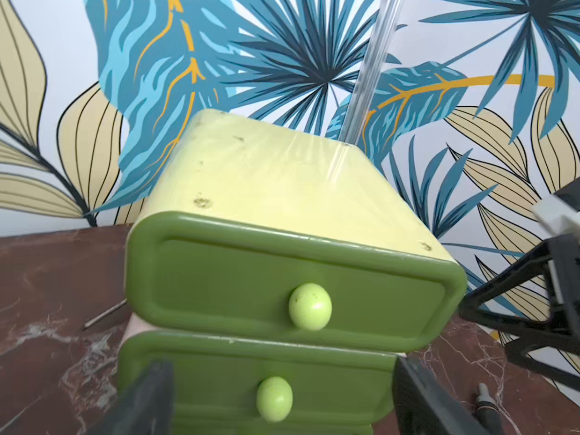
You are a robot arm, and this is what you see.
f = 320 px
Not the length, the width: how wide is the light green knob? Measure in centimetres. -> 2.3 cm
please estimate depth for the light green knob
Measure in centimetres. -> 19.4 cm
